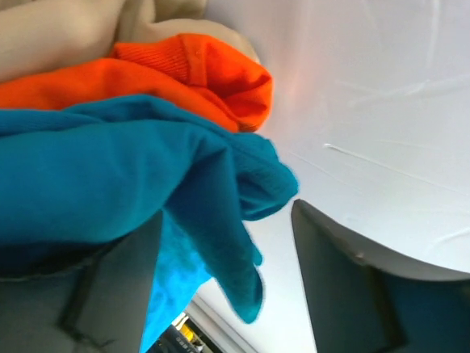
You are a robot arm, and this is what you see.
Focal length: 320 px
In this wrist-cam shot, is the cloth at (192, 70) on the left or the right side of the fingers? left
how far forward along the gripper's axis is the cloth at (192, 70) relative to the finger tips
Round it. 2 cm
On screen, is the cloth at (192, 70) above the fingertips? yes
